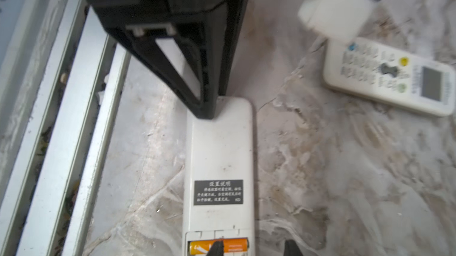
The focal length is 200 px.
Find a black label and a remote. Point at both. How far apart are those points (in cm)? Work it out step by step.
Black label: pixel (212, 192), depth ≈ 15.2 cm
Remote: pixel (370, 69), depth ≈ 18.2 cm
Offset across the image ≈ 16.8 cm
Depth offset = 18.2 - 15.2 = 3.0 cm
Total distance = sqrt(offset across the image^2 + depth offset^2) = sqrt(16.8^2 + 3.0^2) = 17.1 cm
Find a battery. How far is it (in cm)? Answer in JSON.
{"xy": [233, 246], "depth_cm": 14.9}
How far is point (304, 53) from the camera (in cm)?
20.1
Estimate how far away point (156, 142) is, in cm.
17.0
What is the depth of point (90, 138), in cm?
16.4
